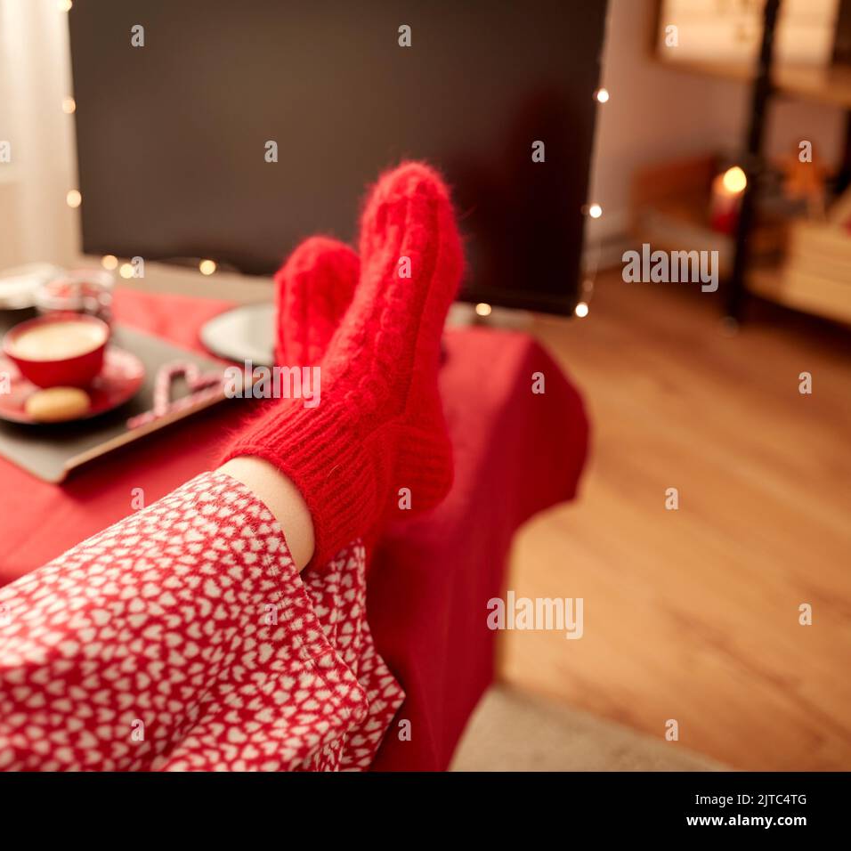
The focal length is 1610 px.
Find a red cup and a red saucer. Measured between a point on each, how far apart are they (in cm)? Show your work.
Red cup: at (60, 366), depth ~ 141.0 cm
Red saucer: at (21, 388), depth ~ 145.4 cm
Gap across the image ~ 4.4 cm
Depth gap = 145.4 - 141.0 = 4.4 cm
Straight-line distance = sqrt(gap across the image**2 + depth gap**2) = sqrt(4.4**2 + 4.4**2) = 6.2 cm
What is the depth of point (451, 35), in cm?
141.6
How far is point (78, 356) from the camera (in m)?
1.413
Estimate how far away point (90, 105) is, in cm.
157.9
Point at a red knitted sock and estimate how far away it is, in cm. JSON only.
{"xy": [376, 376], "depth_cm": 122.8}
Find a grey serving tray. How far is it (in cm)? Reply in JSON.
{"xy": [16, 437], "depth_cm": 139.2}
